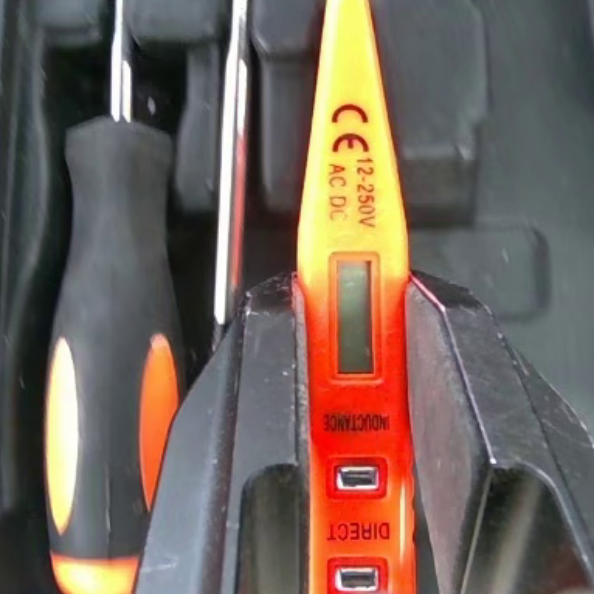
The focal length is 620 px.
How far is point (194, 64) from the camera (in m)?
0.12
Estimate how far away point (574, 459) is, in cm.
6.1
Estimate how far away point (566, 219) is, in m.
0.12
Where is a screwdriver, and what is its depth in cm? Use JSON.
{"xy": [354, 273], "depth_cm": 9.3}
